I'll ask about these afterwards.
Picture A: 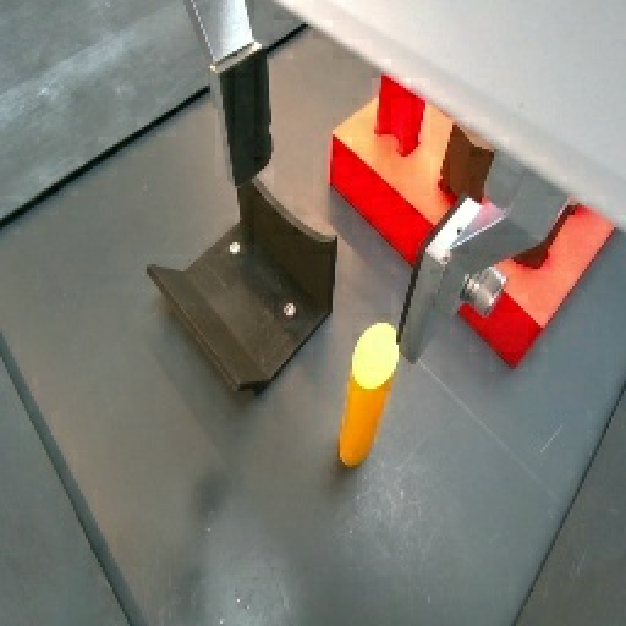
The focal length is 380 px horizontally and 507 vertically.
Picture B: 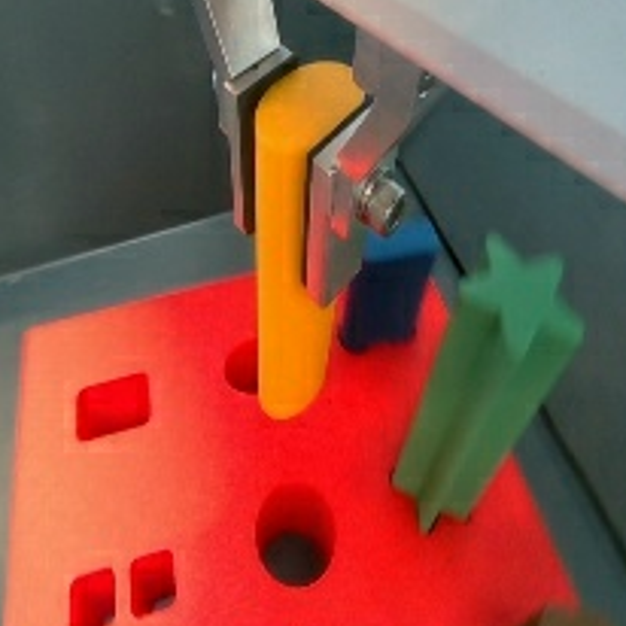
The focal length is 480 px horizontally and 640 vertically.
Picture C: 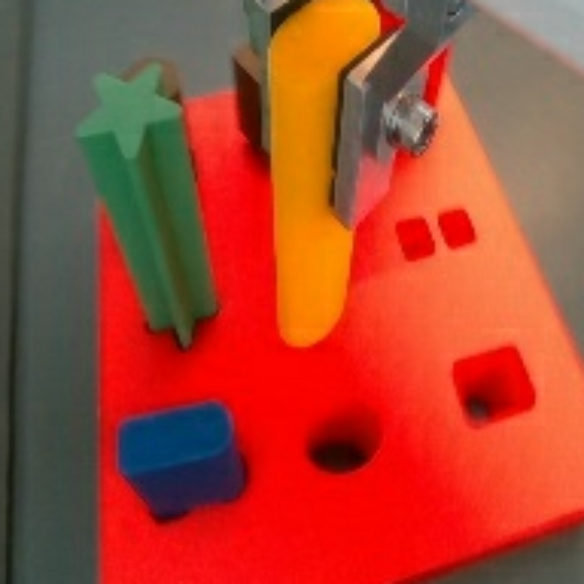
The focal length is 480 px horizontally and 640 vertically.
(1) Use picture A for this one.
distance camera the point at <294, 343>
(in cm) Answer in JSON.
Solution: {"result_cm": 32.5}
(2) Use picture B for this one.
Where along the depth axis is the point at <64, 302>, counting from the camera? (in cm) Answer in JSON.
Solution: {"result_cm": 31.8}
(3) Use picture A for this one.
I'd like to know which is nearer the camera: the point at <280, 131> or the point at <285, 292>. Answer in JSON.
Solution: {"result": "point at <285, 292>"}
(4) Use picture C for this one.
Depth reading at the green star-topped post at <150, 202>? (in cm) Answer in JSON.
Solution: {"result_cm": 16.7}
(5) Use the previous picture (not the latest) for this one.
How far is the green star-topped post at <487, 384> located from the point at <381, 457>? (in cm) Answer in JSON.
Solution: {"result_cm": 8.9}
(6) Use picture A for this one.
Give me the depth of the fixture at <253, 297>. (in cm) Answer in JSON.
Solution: {"result_cm": 34.5}
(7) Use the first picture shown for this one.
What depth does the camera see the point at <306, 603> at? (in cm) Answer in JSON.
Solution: {"result_cm": 25.0}
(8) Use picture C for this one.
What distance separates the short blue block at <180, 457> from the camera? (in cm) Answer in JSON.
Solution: {"result_cm": 16.4}
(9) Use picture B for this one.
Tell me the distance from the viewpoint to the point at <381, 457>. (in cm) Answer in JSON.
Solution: {"result_cm": 22.7}
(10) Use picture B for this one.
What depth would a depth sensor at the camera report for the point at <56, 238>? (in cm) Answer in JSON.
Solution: {"result_cm": 32.9}
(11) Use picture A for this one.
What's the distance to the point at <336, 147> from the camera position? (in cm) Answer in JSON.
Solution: {"result_cm": 38.3}
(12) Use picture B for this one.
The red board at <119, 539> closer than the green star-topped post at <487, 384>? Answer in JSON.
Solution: {"result": false}
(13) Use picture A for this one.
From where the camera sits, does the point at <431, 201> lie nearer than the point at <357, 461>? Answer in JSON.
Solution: {"result": false}
